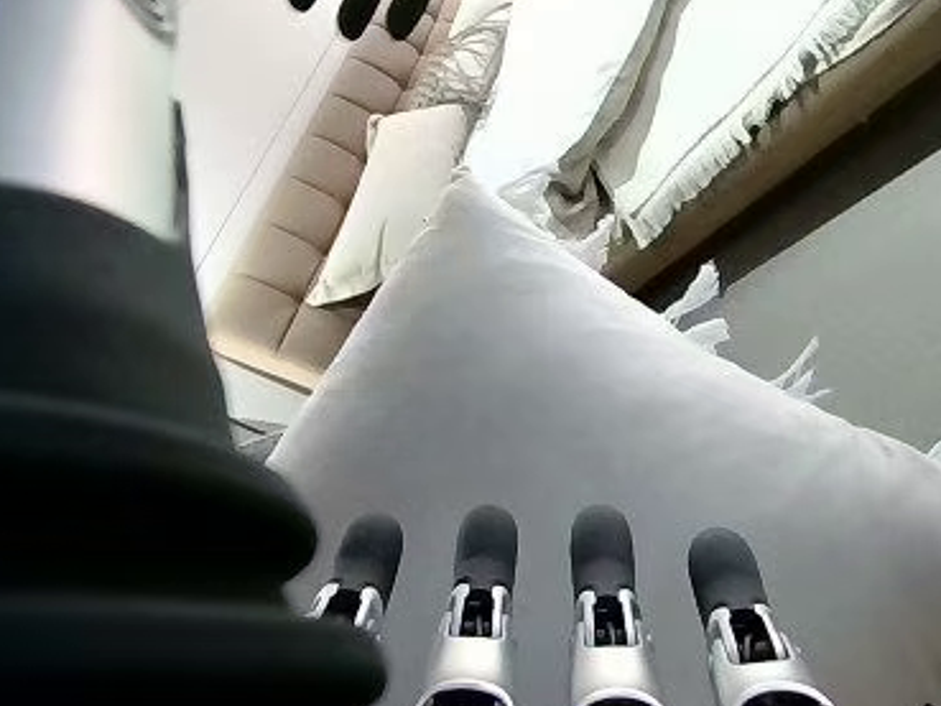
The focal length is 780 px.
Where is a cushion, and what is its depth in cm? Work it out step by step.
Pixel: (416, 144)
Edge pixels: (358, 295), (425, 107)
Size in the image = √((425 - 358)² + (295 - 107)²) = 200 px
Actual size ≈ 59.9 cm
Distance from the camera = focal length × actual size / size in the image = 780 × 59.9 / 200 = 233.6 cm
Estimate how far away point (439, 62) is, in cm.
245.0
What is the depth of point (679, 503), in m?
0.384
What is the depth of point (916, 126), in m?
1.156
